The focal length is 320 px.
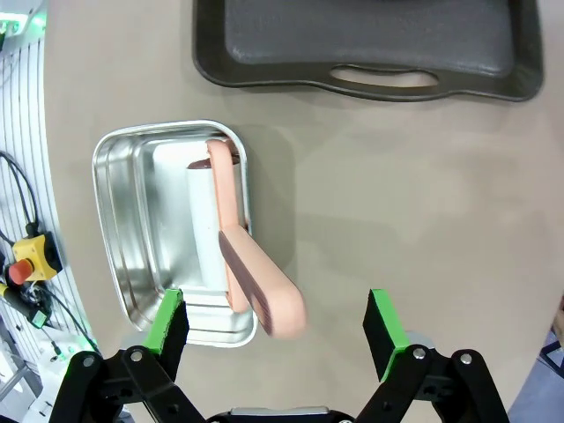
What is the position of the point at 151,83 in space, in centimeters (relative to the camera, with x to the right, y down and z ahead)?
(-11.7, -11.9, 25.1)

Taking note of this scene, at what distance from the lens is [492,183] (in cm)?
24.6

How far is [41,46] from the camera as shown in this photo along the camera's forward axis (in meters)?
0.380

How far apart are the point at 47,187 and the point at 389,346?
589 mm

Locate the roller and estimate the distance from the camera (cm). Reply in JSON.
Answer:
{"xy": [204, 239], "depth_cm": 23.4}

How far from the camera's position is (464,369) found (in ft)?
0.266

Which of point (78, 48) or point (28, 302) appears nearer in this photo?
point (78, 48)

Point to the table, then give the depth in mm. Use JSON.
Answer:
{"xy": [397, 203], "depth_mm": 261}

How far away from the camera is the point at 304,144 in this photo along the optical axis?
25.5 cm

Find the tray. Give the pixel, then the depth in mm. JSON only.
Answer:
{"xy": [212, 71], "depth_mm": 220}

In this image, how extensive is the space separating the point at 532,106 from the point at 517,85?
0.040 meters

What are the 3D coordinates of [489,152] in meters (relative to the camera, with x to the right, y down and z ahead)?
(0.182, -0.057, 0.238)

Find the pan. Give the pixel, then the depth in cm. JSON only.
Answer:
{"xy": [110, 221], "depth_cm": 24.2}

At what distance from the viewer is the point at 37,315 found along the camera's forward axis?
499 millimetres

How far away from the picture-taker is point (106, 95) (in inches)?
10.13

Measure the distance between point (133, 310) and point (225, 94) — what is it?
209mm

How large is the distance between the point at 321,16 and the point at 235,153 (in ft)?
0.427

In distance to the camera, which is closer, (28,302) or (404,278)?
(404,278)

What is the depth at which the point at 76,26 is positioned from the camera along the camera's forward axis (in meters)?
0.237

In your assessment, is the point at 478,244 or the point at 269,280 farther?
the point at 478,244

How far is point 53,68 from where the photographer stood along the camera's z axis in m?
0.252
